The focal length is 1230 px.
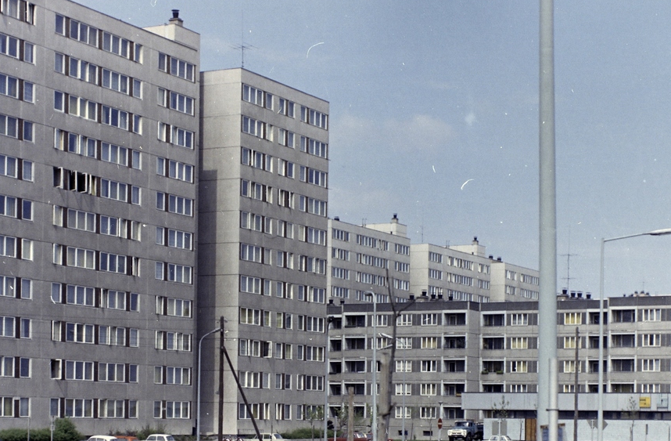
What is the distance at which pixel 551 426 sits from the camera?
12.3 meters

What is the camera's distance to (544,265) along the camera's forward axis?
14.3 meters

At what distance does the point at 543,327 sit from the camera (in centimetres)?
1384

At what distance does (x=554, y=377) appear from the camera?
12403mm

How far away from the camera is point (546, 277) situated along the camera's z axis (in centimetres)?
1423

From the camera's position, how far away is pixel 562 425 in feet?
44.9

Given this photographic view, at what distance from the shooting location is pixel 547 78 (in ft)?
48.5

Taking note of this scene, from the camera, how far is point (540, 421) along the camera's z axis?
12.9 m

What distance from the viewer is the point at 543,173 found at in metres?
14.6
